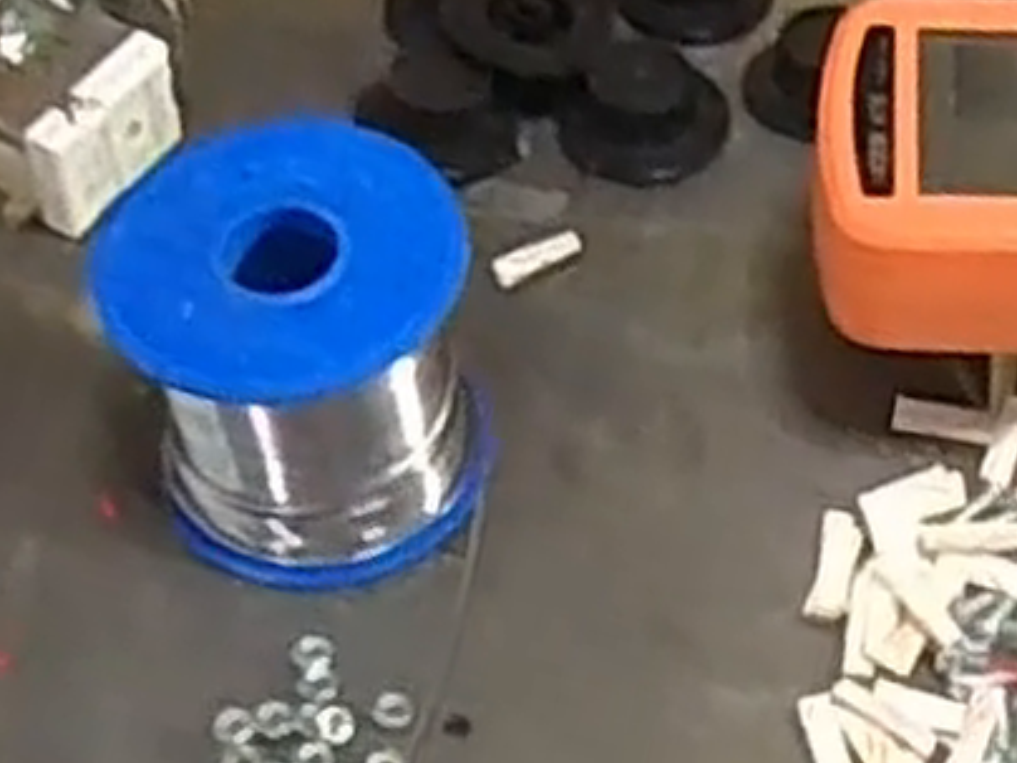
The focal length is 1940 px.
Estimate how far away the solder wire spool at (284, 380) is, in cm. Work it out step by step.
Edge pixels: (290, 116), (290, 586)
True span ≈ 8.7 cm
Apparent span = 586 − 116 = 470 px
Distance = focal length × true span / apparent span = 1940 × 8.7 / 470 = 35.9 cm
